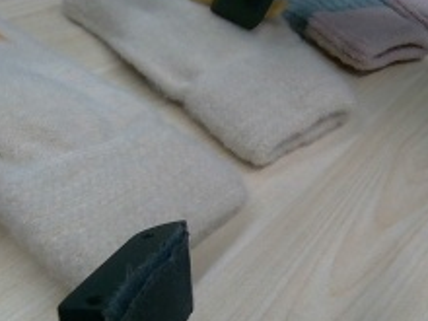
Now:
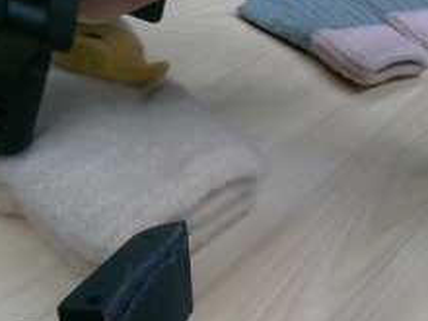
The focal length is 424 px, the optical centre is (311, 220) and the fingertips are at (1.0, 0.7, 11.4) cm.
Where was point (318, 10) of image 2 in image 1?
out of view
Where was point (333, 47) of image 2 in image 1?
[331, 31]
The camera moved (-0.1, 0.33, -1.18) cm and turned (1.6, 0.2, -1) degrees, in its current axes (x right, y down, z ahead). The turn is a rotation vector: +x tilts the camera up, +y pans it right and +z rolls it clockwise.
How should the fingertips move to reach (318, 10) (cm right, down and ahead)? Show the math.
In image 1: out of view, so can't triangulate
Depth ≈ 31.5 cm
Right of the camera = (x − centre x) × depth ÷ focal length = (318 − 311) × 31.5 ÷ 424 = 0.5 cm
Down from the camera = (y − centre y) × depth ÷ focal length = (10 − 220) × 31.5 ÷ 424 = -15.6 cm
Offset = (right, down, depth) − fingertips = (0.5, -15.6, 31.5) − (1.0, 0.7, 11.4) = (-0.5, -16.3, 20.1) cm
Would the fingertips close on that exact spot? no
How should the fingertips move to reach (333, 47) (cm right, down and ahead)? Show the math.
In image 1: (331, 31)
Lens distortion: small
Corrected for the turn = (331, 31) rotated by (-1.6, -0.2, 1) degrees = (332, 45)
Shift in y = 45 − 47 = -2 px, too small to triangulate
Depth ≈ 27.1 cm
Right of the camera = (x − centre x) × depth ÷ focal length = (333 − 311) × 27.1 ÷ 424 = 1.4 cm
Down from the camera = (y − centre y) × depth ÷ focal length = (47 − 220) × 27.1 ÷ 424 = -11.1 cm
Offset = (right, down, depth) − fingertips = (1.4, -11.1, 27.1) − (1.0, 0.7, 11.4) = (0.4, -11.8, 15.7) cm
Would the fingertips close on that exact spot? no
